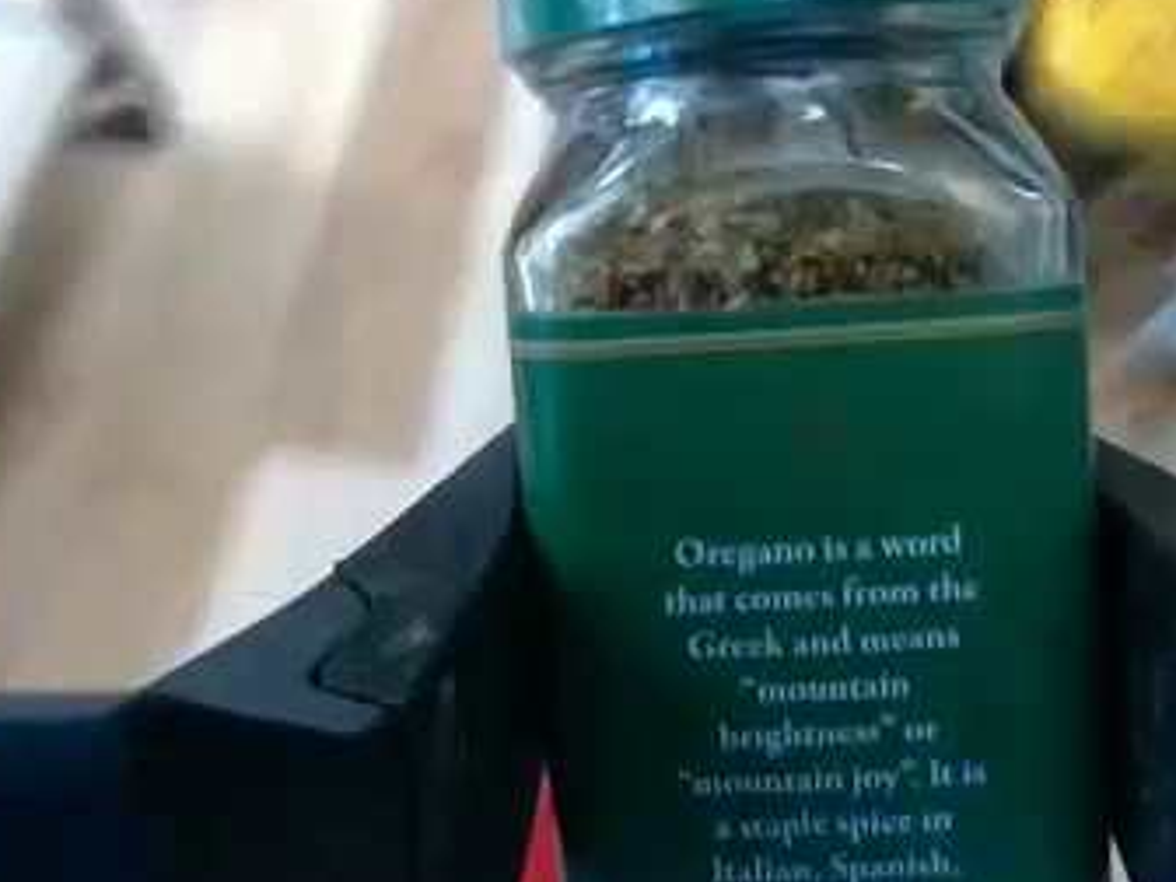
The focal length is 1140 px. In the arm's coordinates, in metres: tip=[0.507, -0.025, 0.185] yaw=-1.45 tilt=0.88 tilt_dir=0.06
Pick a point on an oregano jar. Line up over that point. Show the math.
Oregano jar: pixel (792, 306)
Going straight down, the gripper lands at: (792, 475)
Gap right in the image ≈ -0.005 m
Gap up in the image ≈ -0.002 m
Image right, in the arm's axes = (cos(yaw), sin(yaw)) = (cos(-1.45), sin(-1.45)) = (0.121, -0.993)
Image up, in the arm's axes = (-sin(yaw), cos(yaw)) = (0.993, 0.121)
Move = gap right · image right + gap up · image up = -0.005 · (0.121, -0.993) + (-0.002) · (0.993, 0.121) = (-0.003, 0.005) m
Goal = tip + move = (0.507, -0.025) + (-0.003, 0.005) = (0.504, -0.020) m
Distance to move = √((-0.003)² + 0.005²) = 0.006 m
Lined up already (within 0.02 m)? 0.006 < 0.02, so yes
